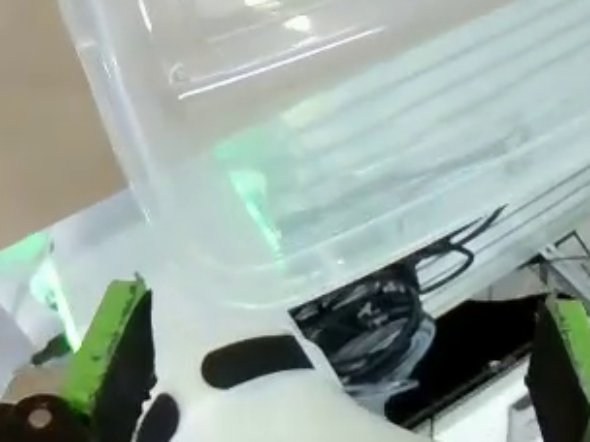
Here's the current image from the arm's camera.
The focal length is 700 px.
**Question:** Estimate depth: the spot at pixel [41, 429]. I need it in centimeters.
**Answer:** Approximately 10.2 centimeters.

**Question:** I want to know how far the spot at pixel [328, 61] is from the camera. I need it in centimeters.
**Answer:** Approximately 31.5 centimeters.

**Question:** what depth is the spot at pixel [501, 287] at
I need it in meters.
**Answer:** Approximately 0.858 meters.

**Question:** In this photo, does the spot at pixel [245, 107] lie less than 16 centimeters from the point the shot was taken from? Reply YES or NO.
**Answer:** NO.

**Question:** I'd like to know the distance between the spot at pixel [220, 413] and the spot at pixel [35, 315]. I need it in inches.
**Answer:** Approximately 8.2 inches.

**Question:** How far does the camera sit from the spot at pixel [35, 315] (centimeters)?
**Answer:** Approximately 48.4 centimeters.

